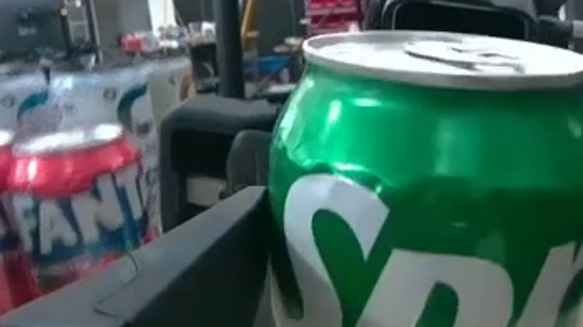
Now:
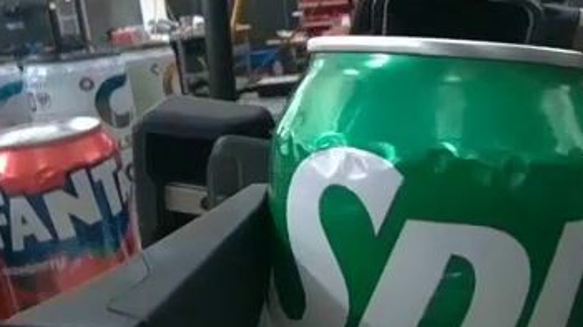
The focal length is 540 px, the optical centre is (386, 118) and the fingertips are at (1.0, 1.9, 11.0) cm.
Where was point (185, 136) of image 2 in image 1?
[207, 131]
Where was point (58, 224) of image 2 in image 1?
[84, 228]
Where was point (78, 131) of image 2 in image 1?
[103, 140]
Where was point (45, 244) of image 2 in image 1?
[71, 247]
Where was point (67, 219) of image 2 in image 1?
[92, 223]
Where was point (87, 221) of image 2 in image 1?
[110, 226]
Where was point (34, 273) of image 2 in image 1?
[60, 273]
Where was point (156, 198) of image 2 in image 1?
[179, 190]
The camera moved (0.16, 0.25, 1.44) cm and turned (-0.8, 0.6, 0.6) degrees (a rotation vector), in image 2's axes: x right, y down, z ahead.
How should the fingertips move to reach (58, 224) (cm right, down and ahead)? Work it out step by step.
In image 1: (84, 228)
Lens distortion: small
With the camera's turn undone = (84, 228) rotated by (0.8, -0.6, -0.6) degrees = (79, 224)
Parallax in x = 79 − 58 = 21 px
Pixels from centre = 79 − 386 = -307 px
Depth = (focal length × move right − pixels from centre × move ahead) / parallax = (540 × 0.16 − (-307) × 1.44) / 21 = (86.4 − (-442.08)) / 21 = 528.48 / 21 = 25.2 cm
Right of the camera ≈ -15.5 cm
Down from the camera ≈ 5.0 cm
Offset = (right, down, depth) − fingertips = (-15.5, 5.0, 25.2) − (1.0, 1.9, 11.0) = (-16.5, 3.1, 14.2) cm
Between the fingers? no
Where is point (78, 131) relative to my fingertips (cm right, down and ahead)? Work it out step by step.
In image 1: (103, 140)
Lens distortion: small
With the camera's turn undone = (103, 140) rotated by (0.8, -0.6, -0.6) degrees = (96, 136)
Parallax in x = 96 − 78 = 18 px
Pixels from centre = 96 − 386 = -290 px
Depth = (focal length × move right − pixels from centre × move ahead) / parallax = (540 × 0.16 − (-290) × 1.44) / 18 = (86.4 − (-417.6)) / 18 = 504 / 18 = 28.0 cm
Right of the camera = (x − centre x) × depth / focal length = (78 − 386) × 28.0 / 540 = -16.0 cm
Down from the camera = (y − centre y) × depth / focal length = (131 − 118) × 28.0 / 540 = 0.7 cm
Offset = (right, down, depth) − fingertips = (-16.0, 0.7, 28.0) − (1.0, 1.9, 11.0) = (-17.0, -1.2, 17.0) cm
Between the fingers? no
